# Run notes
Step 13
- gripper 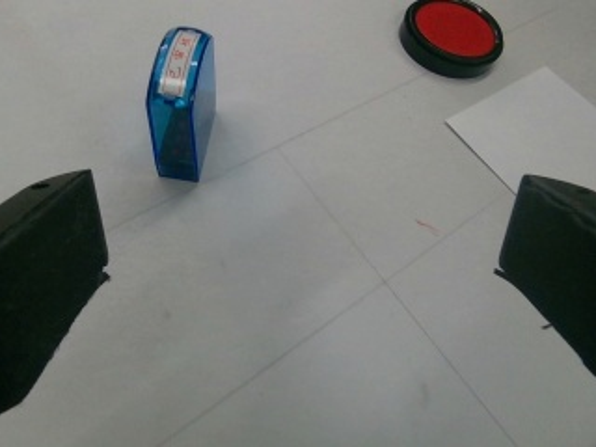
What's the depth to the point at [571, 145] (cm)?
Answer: Approximately 26.2 cm.
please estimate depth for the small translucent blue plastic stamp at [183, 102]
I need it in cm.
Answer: Approximately 15.9 cm.
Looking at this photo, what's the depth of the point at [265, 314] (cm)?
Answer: Approximately 17.9 cm.
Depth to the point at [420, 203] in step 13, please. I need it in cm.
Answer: Approximately 22.1 cm.
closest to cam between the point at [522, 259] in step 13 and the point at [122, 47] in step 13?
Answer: The point at [522, 259] in step 13.
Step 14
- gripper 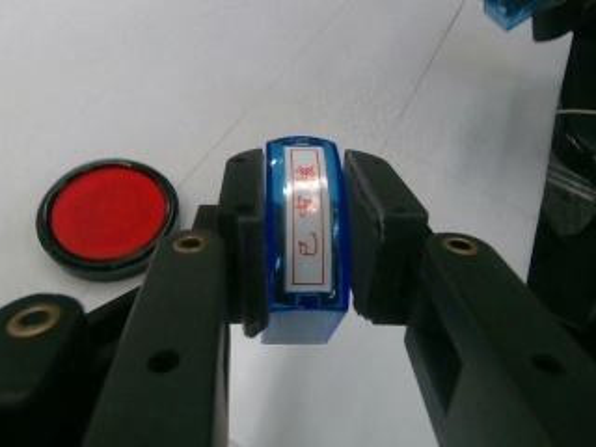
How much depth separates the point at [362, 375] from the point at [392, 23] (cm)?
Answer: Approximately 17.1 cm.
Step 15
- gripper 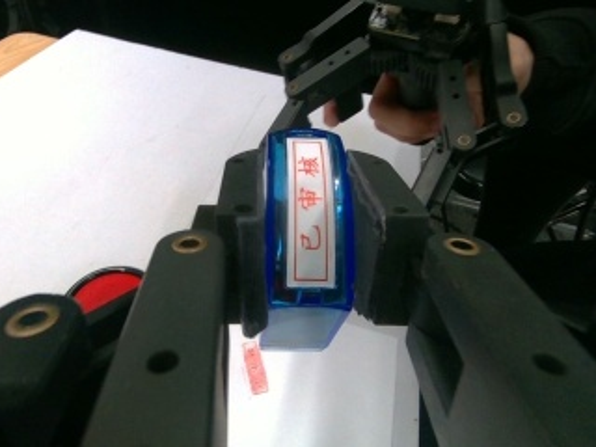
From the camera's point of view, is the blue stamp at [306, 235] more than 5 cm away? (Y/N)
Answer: Y.
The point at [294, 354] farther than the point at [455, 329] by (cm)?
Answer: Approximately 20.8 cm.
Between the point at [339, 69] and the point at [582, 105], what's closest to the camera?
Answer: The point at [339, 69].
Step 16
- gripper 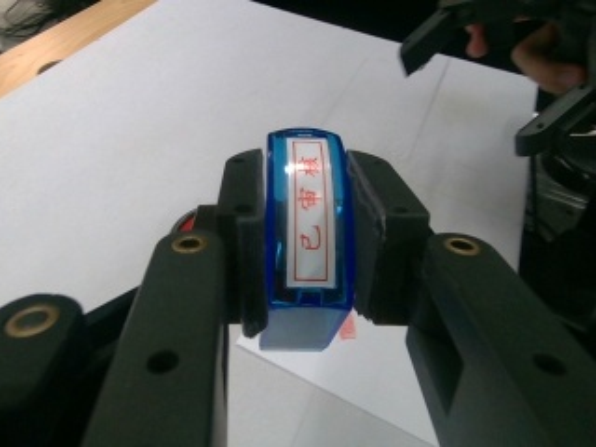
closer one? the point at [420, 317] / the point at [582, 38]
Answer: The point at [420, 317].
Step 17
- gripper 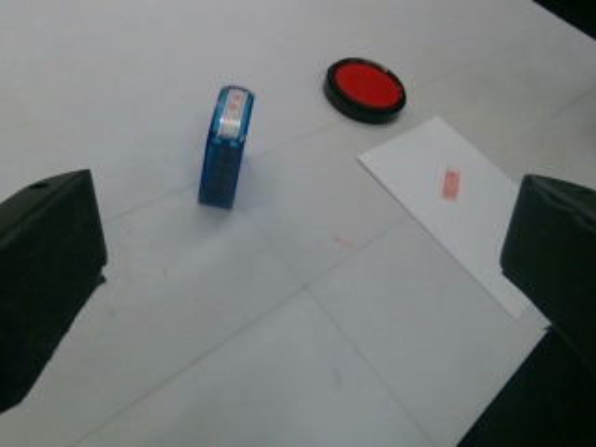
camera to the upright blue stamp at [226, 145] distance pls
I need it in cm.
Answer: Approximately 21.1 cm.
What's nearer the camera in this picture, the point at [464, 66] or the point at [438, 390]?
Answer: The point at [438, 390].
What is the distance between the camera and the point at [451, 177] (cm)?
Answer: Approximately 31.4 cm.
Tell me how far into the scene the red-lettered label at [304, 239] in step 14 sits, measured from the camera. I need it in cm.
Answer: Approximately 9.5 cm.
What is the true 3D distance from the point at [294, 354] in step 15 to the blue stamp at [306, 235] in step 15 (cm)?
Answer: Approximately 20.1 cm.
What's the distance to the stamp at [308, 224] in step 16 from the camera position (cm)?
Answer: Approximately 9.8 cm.
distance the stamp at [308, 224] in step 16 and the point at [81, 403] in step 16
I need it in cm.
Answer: Approximately 5.9 cm.
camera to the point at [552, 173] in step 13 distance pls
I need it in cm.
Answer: Approximately 24.8 cm.
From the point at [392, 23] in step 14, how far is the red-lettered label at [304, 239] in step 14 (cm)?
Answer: Approximately 33.3 cm.
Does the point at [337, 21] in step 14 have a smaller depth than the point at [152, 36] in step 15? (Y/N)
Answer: Y.
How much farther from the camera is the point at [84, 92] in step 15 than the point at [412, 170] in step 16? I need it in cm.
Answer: 7.9 cm.
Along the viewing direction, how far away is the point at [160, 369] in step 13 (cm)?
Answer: Approximately 16.0 cm.
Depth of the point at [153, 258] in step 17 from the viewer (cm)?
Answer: Approximately 21.3 cm.
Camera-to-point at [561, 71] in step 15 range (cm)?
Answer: Approximately 26.9 cm.
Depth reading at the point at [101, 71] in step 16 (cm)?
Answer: Approximately 43.2 cm.
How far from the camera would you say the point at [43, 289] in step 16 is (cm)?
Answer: Approximately 26.6 cm.
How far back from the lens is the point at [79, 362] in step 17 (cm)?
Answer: Approximately 17.5 cm.
